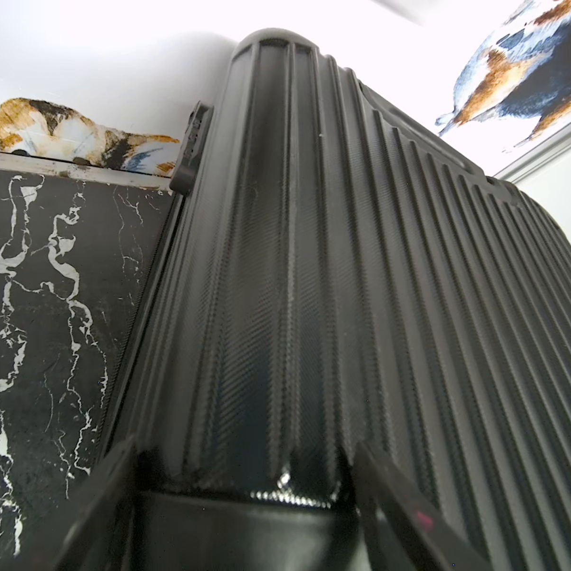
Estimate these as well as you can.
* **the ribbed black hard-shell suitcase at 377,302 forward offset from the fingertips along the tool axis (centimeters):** 5.8
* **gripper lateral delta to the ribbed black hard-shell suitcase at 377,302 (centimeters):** 5.5 right
